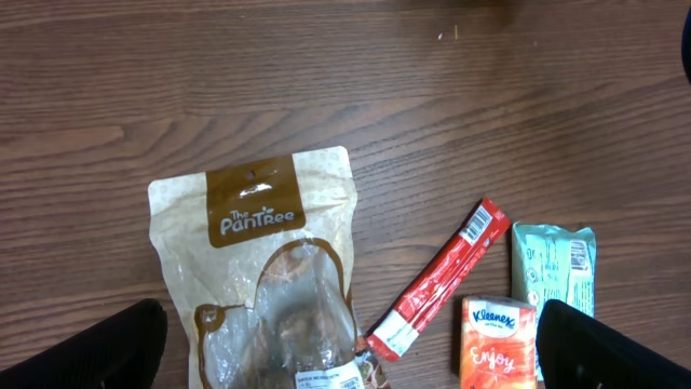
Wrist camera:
(1) distance from camera to the spot at pixel (x=668, y=353)?
Solution: approx. 32.9 cm
(2) Where along the depth axis is the spot at pixel (x=227, y=56), counting from the camera?
Solution: approx. 28.8 cm
(3) Taking the spot at pixel (x=78, y=23) as the reference, how far behind it is the spot at pixel (x=578, y=225) in depth?
Solution: approx. 5.1 cm
(4) Which is closer to where the photo was taken from, the spot at pixel (x=302, y=306) or the spot at pixel (x=476, y=209)?
Solution: the spot at pixel (x=302, y=306)
(5) Please estimate how far the spot at pixel (x=668, y=353) lies from the spot at pixel (x=302, y=306).
Solution: approx. 35.1 cm
(6) If I'm looking through this camera, how far away is the spot at pixel (x=13, y=192)?
Solution: approx. 25.6 cm
(7) Between the spot at pixel (x=476, y=209) and the spot at pixel (x=578, y=225), what's the distance?
Solution: approx. 10.3 cm
